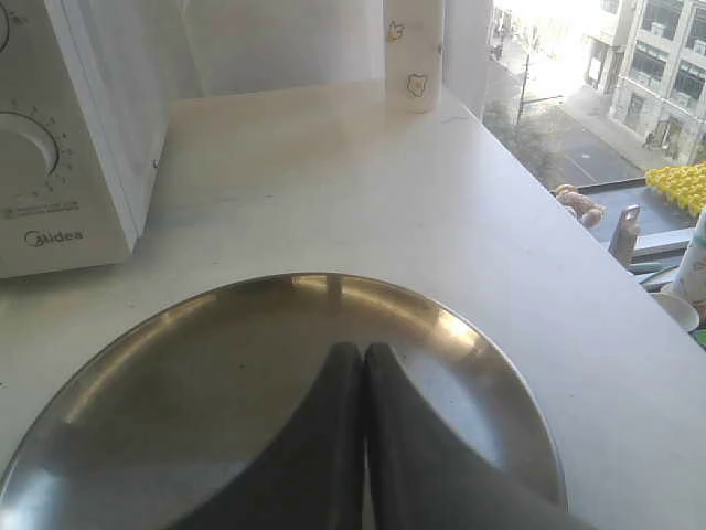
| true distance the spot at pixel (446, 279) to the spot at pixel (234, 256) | 16.4 centimetres |
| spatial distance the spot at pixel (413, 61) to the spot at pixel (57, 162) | 40.5 centimetres |
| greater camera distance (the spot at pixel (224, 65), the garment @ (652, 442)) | can't see any garment |
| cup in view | yes |
